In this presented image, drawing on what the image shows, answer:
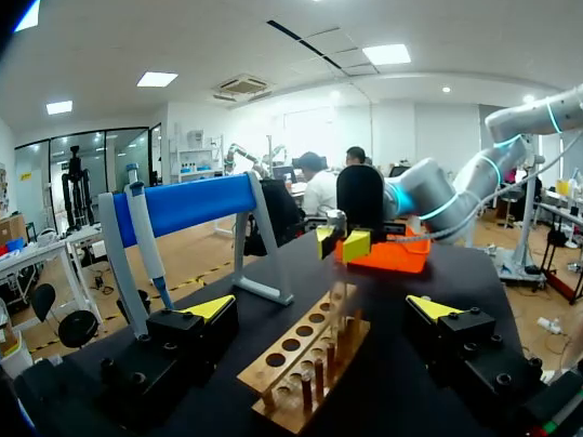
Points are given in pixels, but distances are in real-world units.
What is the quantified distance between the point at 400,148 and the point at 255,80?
11.228 feet

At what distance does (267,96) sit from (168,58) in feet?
8.21

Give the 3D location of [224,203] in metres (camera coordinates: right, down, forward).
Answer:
(-0.114, -0.024, 0.377)

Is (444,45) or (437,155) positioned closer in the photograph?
(444,45)

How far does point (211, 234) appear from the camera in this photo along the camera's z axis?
3506mm

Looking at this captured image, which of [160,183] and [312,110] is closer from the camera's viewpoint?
[160,183]

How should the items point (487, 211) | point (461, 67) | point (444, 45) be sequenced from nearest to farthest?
point (444, 45) → point (461, 67) → point (487, 211)

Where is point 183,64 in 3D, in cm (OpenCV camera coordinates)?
(-165.3, -219.4, 250.9)

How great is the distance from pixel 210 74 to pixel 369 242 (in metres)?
3.98

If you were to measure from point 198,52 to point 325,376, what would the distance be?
3.39 metres

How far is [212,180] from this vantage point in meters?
0.37

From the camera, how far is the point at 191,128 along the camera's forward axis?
14.624 feet

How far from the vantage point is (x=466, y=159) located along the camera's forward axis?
12.577ft

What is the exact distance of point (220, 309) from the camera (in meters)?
0.09

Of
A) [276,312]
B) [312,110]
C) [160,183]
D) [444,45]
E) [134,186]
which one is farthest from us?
[312,110]

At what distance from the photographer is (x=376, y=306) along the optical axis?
1.382ft

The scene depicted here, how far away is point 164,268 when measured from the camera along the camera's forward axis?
2321mm

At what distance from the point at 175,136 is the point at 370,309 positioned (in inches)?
197.47

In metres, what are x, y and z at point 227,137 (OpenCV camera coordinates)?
(-1.570, -1.912, 5.147)

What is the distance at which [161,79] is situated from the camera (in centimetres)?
274.0

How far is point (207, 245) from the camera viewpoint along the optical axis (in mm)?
3063

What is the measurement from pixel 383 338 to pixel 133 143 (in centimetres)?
616.3
